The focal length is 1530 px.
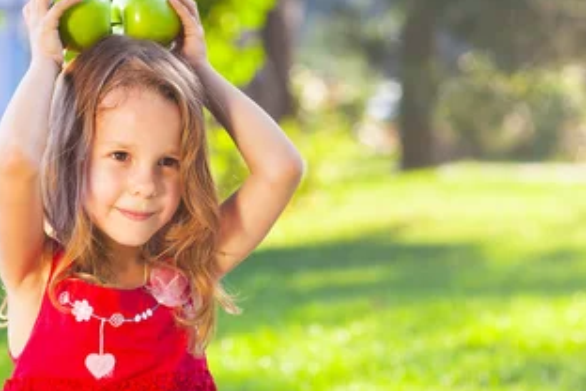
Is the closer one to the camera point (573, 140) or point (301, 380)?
point (301, 380)

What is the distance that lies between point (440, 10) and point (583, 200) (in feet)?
11.5

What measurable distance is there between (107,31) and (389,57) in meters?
18.8

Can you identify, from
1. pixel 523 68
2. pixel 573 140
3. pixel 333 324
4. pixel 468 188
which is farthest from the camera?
pixel 573 140

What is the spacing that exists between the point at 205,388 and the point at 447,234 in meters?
11.9

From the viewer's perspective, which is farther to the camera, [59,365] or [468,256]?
[468,256]

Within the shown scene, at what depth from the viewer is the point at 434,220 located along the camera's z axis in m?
16.5

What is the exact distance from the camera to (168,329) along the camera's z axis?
3308 mm

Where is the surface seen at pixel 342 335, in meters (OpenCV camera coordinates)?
(0.26, 0.72, 7.83)

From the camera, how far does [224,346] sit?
24.8 feet

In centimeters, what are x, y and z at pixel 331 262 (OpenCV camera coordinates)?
(31, 54, 1232)

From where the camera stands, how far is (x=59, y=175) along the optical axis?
3.25 m

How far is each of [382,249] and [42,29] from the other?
10324 mm

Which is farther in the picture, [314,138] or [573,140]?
[573,140]

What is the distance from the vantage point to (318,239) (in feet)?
48.0

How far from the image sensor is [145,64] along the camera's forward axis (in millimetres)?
3236

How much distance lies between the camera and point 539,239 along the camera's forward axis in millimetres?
14299

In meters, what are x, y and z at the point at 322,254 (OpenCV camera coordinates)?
(0.25, 0.50, 12.99)

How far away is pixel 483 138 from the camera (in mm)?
28374

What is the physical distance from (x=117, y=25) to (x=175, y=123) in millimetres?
374

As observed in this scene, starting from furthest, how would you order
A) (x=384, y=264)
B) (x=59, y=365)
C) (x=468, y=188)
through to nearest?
1. (x=468, y=188)
2. (x=384, y=264)
3. (x=59, y=365)

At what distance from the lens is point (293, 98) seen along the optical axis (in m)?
23.3

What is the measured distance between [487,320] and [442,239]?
242 inches
